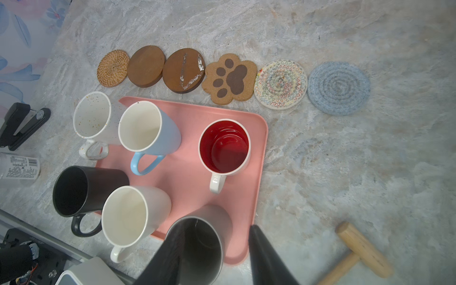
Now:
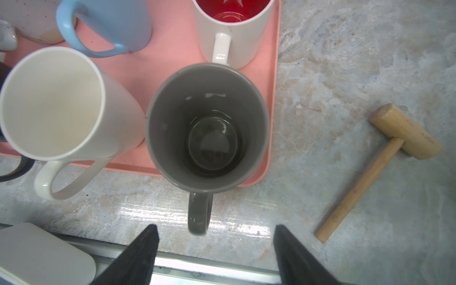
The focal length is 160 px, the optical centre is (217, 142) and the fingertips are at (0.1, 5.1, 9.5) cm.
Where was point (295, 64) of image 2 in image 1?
[278, 174]
